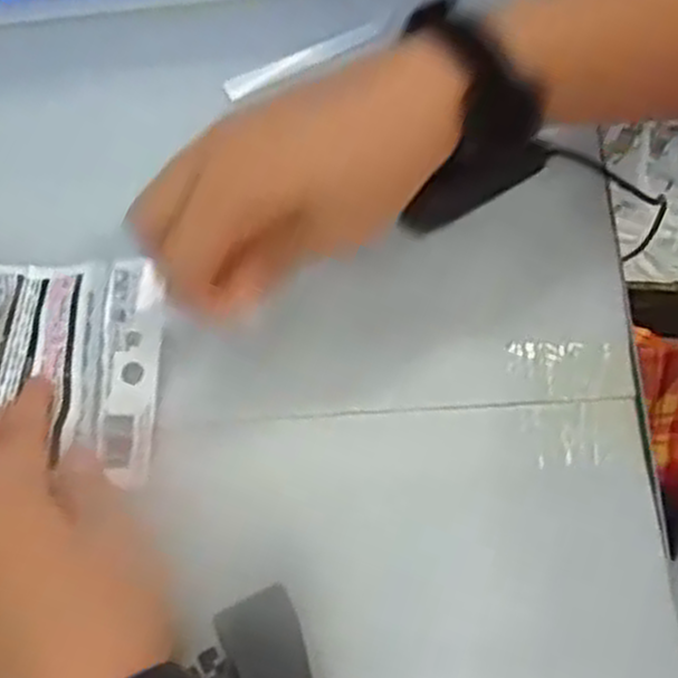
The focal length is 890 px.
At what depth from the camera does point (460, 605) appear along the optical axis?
0.36 m

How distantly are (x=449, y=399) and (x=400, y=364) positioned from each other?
0.086 feet

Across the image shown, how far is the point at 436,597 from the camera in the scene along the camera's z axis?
0.36 meters

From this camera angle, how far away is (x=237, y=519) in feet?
1.20

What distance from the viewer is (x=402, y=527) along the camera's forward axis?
372mm

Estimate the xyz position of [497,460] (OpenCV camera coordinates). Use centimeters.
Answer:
(6.8, 5.1, 37.8)

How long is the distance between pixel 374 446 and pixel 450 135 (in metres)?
0.14

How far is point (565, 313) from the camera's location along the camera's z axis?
0.39 metres

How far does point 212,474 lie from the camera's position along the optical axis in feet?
1.22

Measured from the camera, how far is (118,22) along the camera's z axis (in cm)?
47.5

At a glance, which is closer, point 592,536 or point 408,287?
point 592,536

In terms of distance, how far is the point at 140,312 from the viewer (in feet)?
1.31

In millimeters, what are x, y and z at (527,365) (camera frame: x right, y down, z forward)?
(84, 11, 387)

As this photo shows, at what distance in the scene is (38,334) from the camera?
1.367 feet

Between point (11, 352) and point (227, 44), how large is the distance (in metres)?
0.19

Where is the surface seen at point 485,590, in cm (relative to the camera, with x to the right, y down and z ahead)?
(5.9, 9.9, 36.2)

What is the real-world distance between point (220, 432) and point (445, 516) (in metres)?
0.10

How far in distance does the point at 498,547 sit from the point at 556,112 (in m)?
0.18

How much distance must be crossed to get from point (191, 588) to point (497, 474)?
0.13 meters

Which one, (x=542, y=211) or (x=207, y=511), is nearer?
(x=207, y=511)
